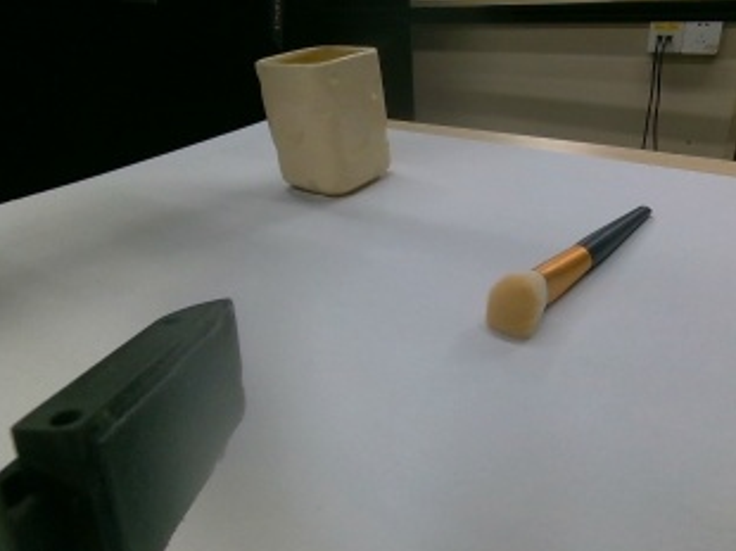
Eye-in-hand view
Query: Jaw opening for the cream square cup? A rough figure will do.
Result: 10 centimetres.
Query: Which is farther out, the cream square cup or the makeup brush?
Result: The cream square cup.
